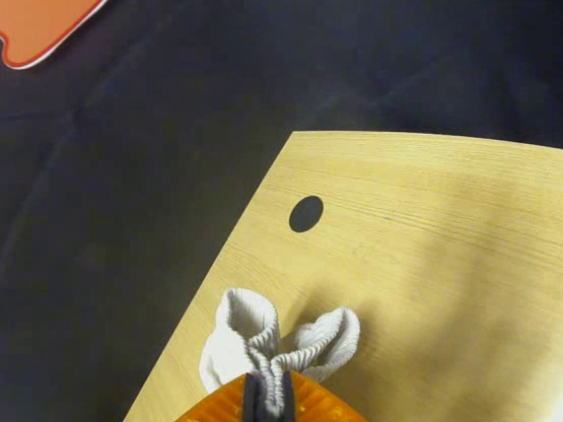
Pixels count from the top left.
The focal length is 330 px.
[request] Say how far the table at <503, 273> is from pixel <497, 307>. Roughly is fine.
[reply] 3 centimetres
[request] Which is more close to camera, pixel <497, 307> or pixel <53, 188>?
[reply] pixel <497, 307>
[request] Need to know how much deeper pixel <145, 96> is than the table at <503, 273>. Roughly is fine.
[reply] 14 centimetres
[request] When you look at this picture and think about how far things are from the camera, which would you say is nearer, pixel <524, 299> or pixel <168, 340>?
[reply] pixel <524, 299>
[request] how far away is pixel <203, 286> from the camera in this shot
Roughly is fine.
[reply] 47 centimetres
